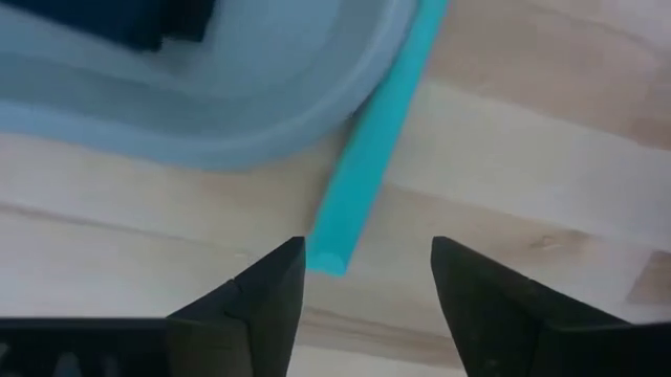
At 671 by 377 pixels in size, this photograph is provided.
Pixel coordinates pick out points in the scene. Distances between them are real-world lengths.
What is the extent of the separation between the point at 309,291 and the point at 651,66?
0.583 ft

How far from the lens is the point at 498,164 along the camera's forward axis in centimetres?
15.0

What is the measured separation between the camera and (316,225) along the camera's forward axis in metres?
0.137

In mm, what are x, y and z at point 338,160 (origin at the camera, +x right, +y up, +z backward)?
(0, 12, -142)

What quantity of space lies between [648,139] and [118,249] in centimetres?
24.2

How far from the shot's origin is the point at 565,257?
0.552 ft

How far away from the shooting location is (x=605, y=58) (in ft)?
0.453

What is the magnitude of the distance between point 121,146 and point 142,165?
0.027 meters

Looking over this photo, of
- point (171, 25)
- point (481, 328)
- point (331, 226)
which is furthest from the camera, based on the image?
point (331, 226)

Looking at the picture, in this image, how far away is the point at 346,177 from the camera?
0.429 feet

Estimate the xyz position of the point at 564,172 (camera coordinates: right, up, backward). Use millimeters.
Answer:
(104, 8, -154)

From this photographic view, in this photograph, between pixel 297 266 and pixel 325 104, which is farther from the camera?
pixel 325 104

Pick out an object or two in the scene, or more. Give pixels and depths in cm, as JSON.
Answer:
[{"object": "teal handle", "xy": [379, 136], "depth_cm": 12.6}, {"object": "tray", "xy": [274, 100], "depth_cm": 11.6}]

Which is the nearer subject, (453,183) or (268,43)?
(268,43)

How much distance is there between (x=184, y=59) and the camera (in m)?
0.121

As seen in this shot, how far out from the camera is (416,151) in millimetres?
144

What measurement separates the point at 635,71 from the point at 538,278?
0.102 meters

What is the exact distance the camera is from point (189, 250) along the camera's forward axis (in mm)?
152
